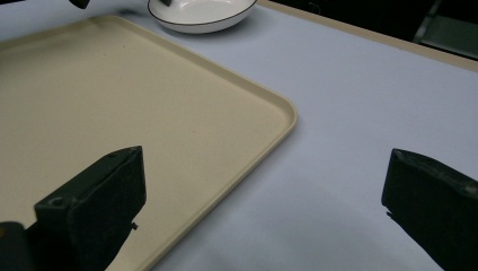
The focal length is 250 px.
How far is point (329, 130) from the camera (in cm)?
24.9
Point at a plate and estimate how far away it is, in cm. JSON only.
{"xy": [192, 16], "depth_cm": 42.6}
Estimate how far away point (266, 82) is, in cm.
30.2
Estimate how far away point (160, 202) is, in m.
0.19
